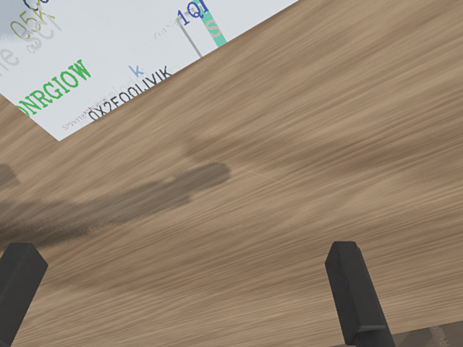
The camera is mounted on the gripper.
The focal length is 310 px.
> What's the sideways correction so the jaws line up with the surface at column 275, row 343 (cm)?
right by 6.8 centimetres
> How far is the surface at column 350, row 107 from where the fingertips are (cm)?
9.7 centimetres
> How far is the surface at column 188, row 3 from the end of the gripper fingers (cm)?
8.3 centimetres
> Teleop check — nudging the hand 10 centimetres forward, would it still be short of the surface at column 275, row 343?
no
